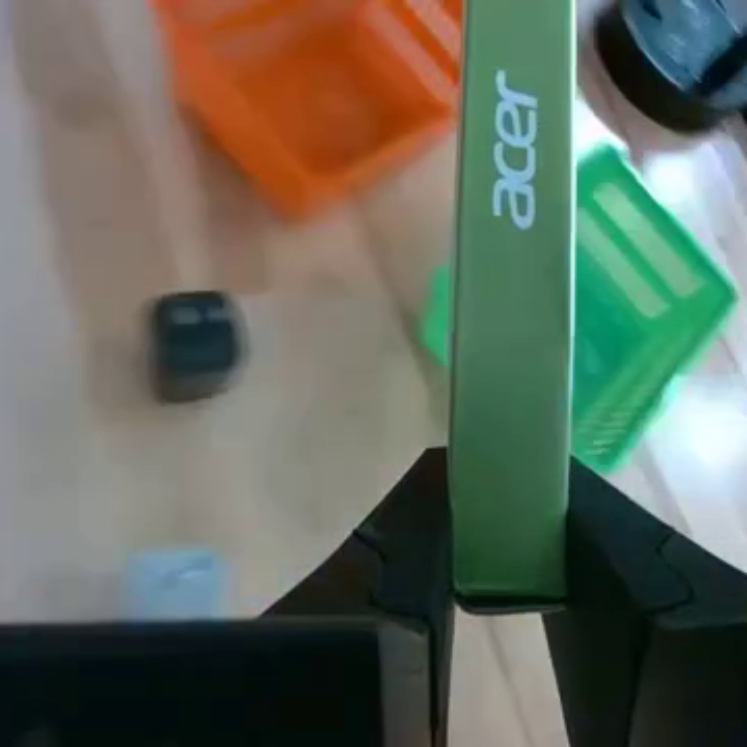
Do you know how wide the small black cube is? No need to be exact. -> about 3 centimeters
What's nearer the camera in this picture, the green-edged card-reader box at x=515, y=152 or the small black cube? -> the green-edged card-reader box
